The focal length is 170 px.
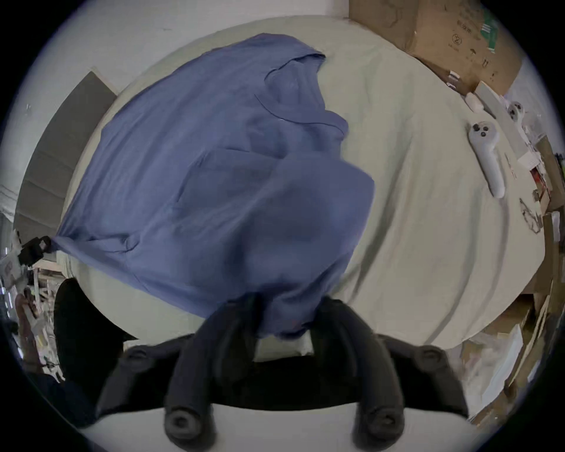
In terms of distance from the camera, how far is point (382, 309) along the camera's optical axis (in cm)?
10.1

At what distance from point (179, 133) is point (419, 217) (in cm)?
24.8

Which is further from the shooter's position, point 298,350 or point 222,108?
point 222,108

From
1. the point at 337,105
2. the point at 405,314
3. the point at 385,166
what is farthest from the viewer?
the point at 337,105

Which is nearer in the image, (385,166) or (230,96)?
(385,166)

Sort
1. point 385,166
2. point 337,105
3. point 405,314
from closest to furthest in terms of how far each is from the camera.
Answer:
point 405,314 → point 385,166 → point 337,105

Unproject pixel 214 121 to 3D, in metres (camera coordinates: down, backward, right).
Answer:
(-0.109, -0.143, -0.071)

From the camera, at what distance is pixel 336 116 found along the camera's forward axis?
0.13 metres

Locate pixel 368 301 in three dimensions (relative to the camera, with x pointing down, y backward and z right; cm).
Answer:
(5.6, -10.5, 6.3)

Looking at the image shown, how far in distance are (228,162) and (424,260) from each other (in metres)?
0.19

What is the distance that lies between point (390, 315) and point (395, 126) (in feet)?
0.60

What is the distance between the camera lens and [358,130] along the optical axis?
0.13m

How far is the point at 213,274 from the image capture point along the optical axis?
11.9cm

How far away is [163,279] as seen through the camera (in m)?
0.12

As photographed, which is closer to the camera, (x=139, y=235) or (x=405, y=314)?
(x=405, y=314)

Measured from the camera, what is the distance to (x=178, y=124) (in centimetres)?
14.5

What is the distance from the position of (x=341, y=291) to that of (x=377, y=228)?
0.177ft

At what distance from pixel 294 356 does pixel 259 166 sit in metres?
0.16

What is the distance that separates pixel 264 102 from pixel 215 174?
3.63 inches

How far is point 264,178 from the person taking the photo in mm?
128

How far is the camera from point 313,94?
142 mm

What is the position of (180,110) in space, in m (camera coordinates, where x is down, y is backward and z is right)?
(-0.143, -0.148, -0.126)

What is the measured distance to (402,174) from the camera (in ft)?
0.39
